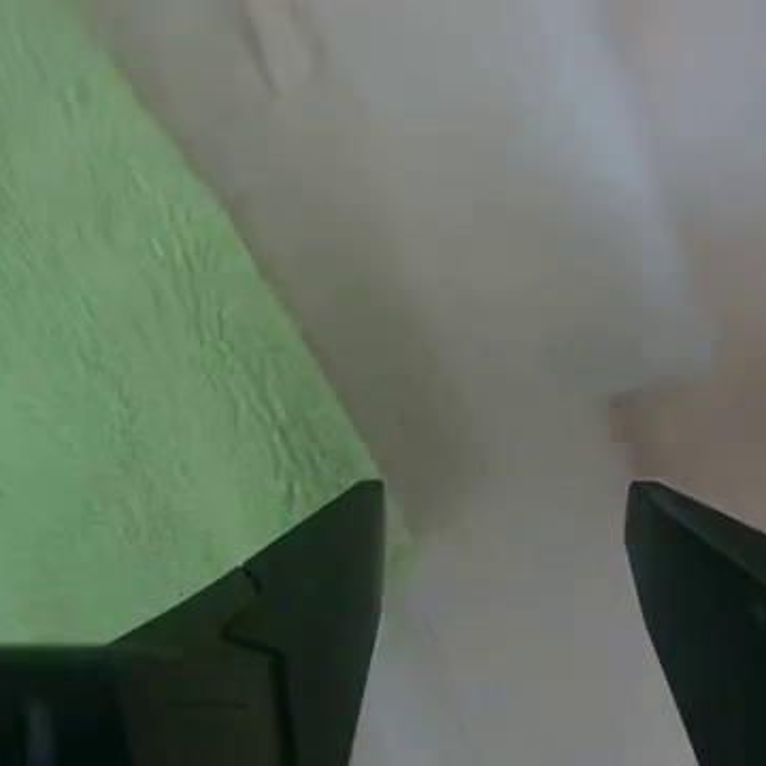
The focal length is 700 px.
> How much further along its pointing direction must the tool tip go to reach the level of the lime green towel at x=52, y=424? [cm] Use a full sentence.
The approach depth from the fingertips to the lime green towel at x=52, y=424 is about 4.5 centimeters.
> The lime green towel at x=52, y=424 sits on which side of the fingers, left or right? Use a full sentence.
To center on the lime green towel at x=52, y=424, the arm must translate left.
